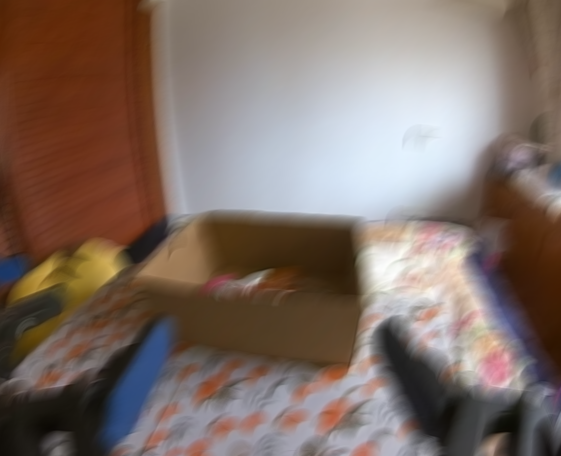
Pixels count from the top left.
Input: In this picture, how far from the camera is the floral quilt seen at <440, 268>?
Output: 104.9 centimeters
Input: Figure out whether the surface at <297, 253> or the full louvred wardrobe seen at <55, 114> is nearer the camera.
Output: The surface at <297, 253>
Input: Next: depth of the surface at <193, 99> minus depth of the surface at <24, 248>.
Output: 142.0 centimeters
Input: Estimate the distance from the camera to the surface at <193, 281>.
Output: 50.9 centimeters
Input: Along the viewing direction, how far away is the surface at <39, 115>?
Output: 63.8 centimeters
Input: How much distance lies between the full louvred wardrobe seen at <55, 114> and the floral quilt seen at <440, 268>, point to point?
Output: 149.8 centimeters
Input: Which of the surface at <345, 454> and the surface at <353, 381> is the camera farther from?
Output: The surface at <353, 381>
